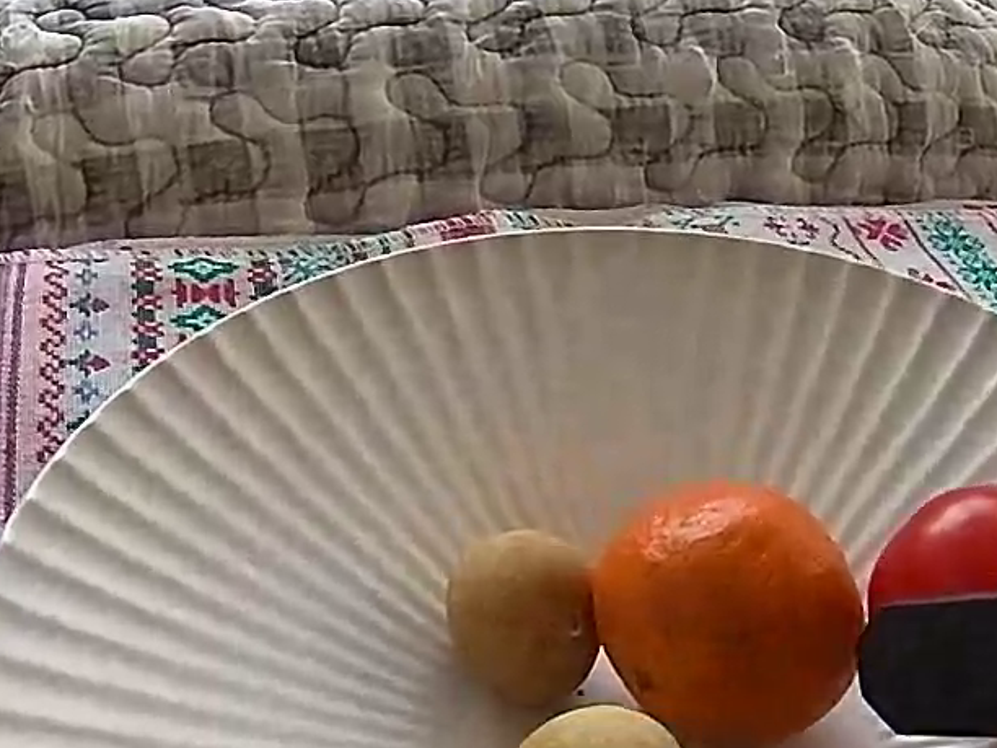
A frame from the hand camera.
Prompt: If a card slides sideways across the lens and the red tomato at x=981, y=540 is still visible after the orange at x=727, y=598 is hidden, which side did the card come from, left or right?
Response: left

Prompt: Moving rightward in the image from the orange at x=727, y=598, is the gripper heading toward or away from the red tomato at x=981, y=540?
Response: toward

